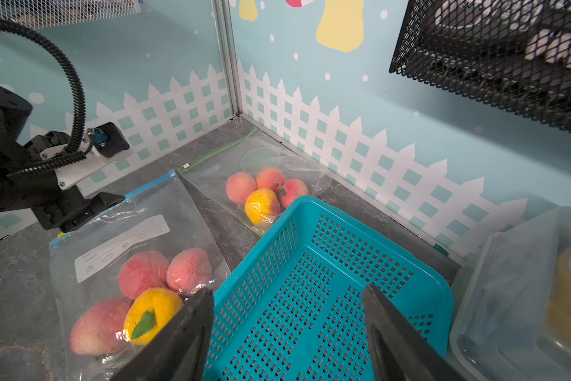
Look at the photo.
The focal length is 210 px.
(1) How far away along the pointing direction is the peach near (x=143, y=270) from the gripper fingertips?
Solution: Something like 19.5 cm.
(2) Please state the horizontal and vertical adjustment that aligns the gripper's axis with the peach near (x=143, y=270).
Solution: You'd move 24.2 cm to the left and 19.3 cm down.
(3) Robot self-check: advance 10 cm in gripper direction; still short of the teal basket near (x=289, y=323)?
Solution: yes
